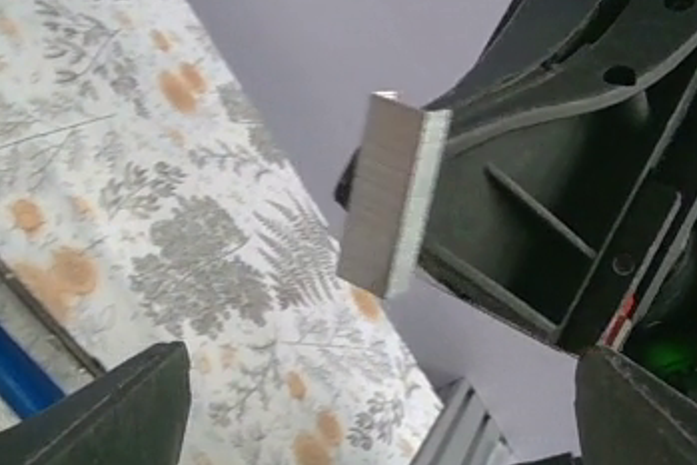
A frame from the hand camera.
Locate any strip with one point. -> (396, 192)
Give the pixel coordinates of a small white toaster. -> not in frame
